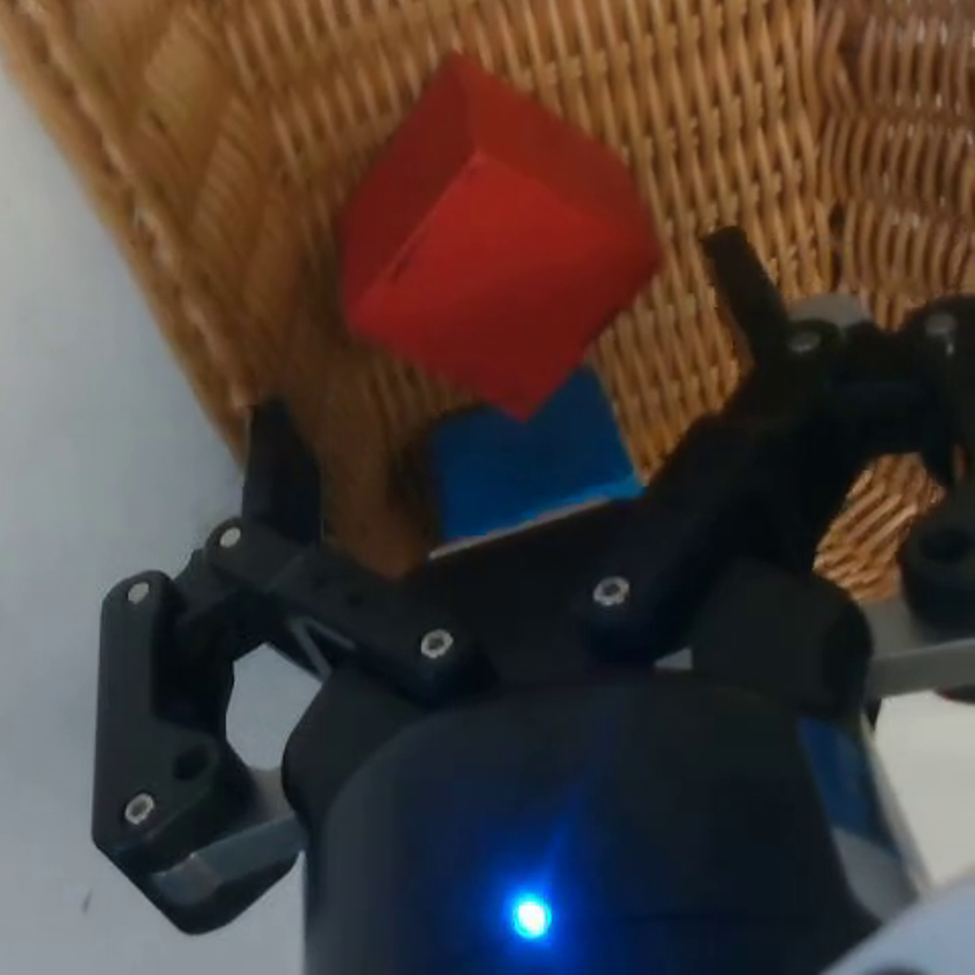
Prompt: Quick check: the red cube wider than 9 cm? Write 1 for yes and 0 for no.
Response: 0

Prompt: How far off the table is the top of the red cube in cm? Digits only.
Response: 6.7

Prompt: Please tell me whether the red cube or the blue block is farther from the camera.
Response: blue block

